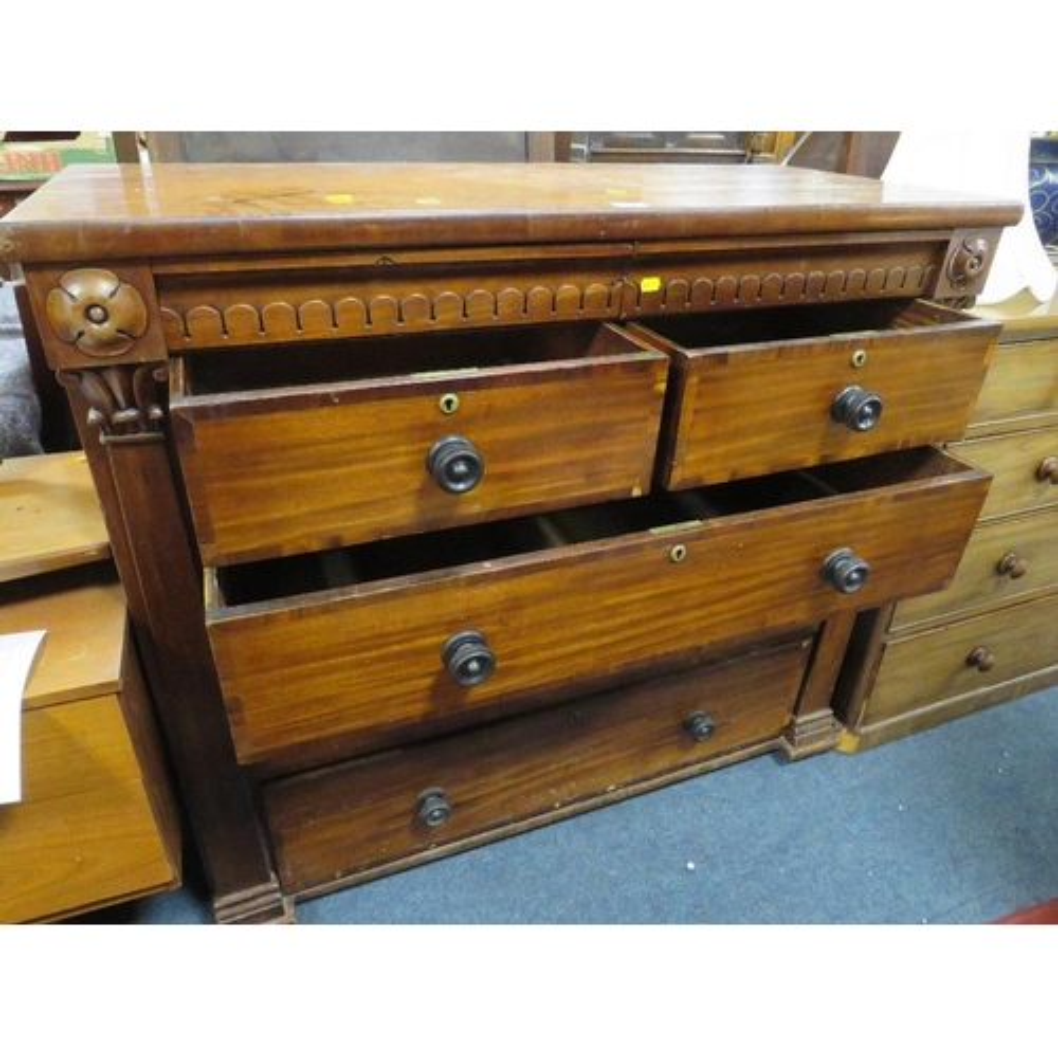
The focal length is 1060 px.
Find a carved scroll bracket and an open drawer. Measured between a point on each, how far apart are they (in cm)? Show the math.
Carved scroll bracket: pixel (123, 400), depth ~ 104.8 cm
Open drawer: pixel (570, 595), depth ~ 119.1 cm
Gap in the image plane ~ 49.1 cm
Depth gap = 119.1 - 104.8 = 14.3 cm
Distance = sqrt(gap in the image plane**2 + depth gap**2) = sqrt(49.1**2 + 14.3**2) = 51.1 cm
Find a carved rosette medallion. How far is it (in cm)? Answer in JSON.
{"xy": [96, 312], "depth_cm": 99.3}
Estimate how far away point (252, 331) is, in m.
1.060
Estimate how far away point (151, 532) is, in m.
1.129
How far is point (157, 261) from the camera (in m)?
0.998
